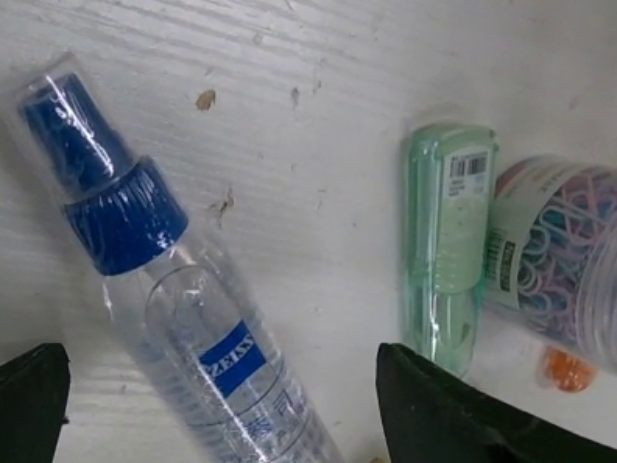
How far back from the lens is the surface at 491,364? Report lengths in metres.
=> 0.227 metres.
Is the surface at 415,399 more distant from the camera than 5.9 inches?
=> No.
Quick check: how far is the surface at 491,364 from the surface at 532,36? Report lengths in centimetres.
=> 11.1 centimetres.
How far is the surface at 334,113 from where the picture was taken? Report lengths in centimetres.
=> 16.9 centimetres.
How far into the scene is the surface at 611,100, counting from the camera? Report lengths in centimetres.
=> 22.4 centimetres.
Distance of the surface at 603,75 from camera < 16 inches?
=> Yes.
